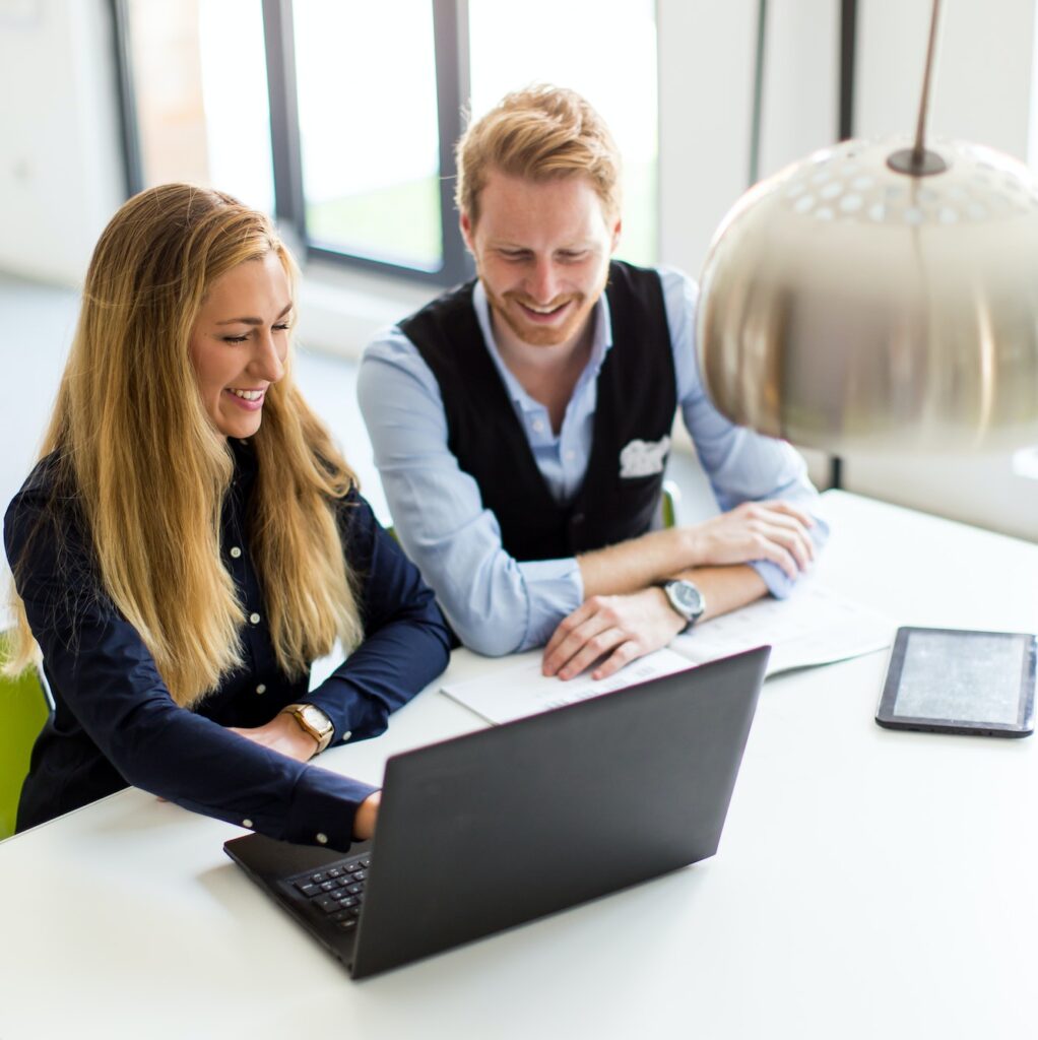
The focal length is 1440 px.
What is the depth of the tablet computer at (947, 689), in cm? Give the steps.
Opposite edges: (886, 677), (1037, 687)
Real size ≈ 18.8 cm
Size in the image = √((1037 - 886)² + (687 - 677)²) = 151 px
Depth = focal length × real size / size in the image = 1440 × 18.8 / 151 = 179.3 cm
